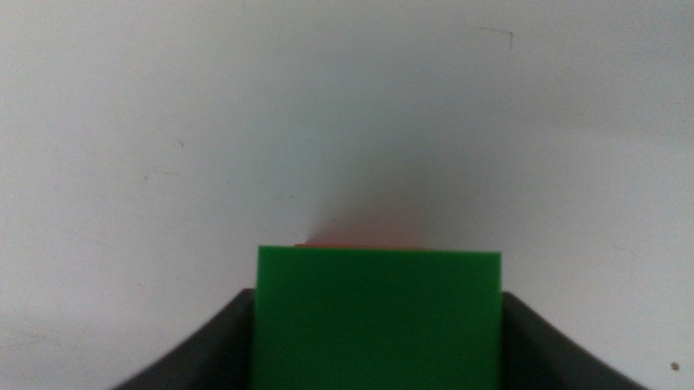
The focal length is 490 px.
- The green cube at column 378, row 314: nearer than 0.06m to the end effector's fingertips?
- yes
